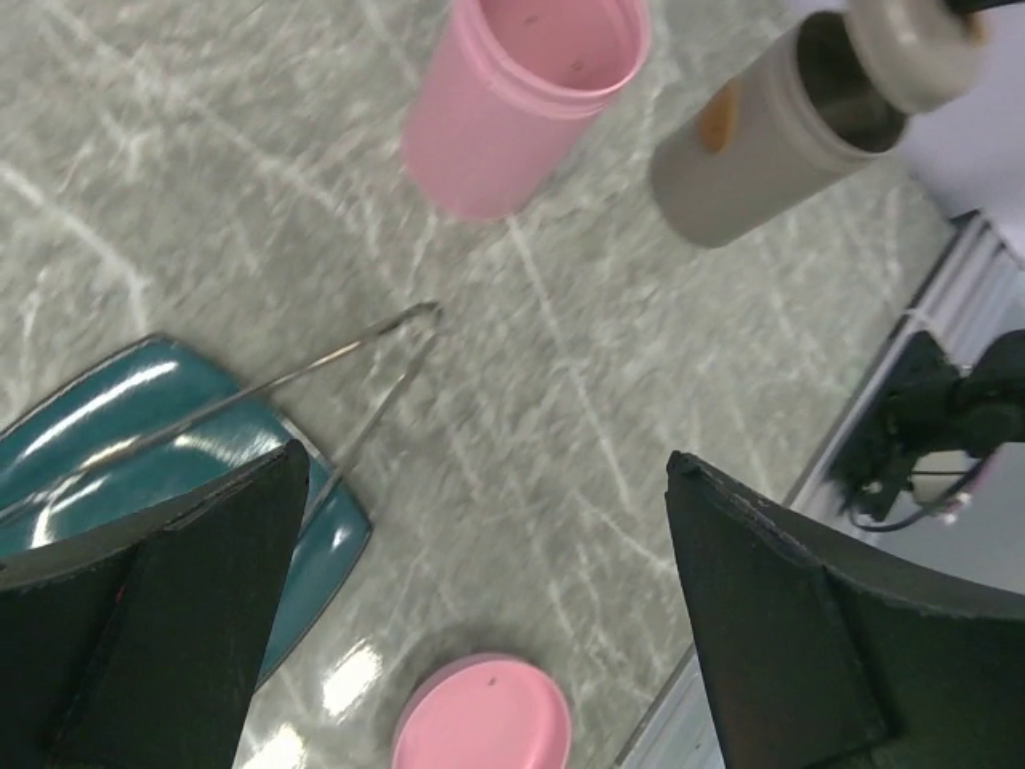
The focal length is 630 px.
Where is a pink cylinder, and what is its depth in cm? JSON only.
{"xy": [524, 72], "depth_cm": 30.9}
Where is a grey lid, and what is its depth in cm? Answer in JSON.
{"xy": [920, 52], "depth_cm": 32.5}
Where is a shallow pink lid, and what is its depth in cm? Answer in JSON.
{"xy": [497, 713], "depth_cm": 39.6}
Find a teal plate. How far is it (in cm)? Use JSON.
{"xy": [154, 383], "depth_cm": 34.2}
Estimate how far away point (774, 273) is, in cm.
56.0
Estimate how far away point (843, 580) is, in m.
0.073
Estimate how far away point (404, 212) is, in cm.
43.8
